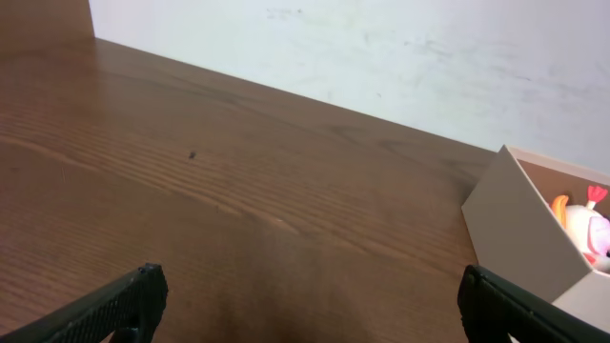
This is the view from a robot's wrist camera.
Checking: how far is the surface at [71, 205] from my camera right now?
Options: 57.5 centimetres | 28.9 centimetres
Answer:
28.9 centimetres
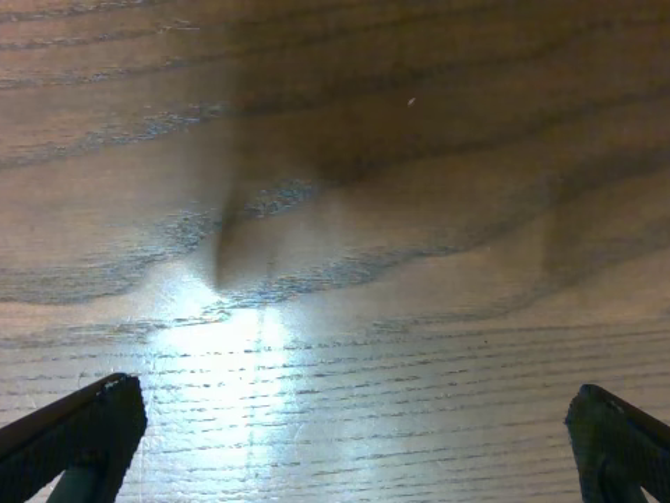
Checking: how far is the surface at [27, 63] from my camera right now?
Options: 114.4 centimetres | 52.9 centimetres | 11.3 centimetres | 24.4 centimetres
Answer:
11.3 centimetres
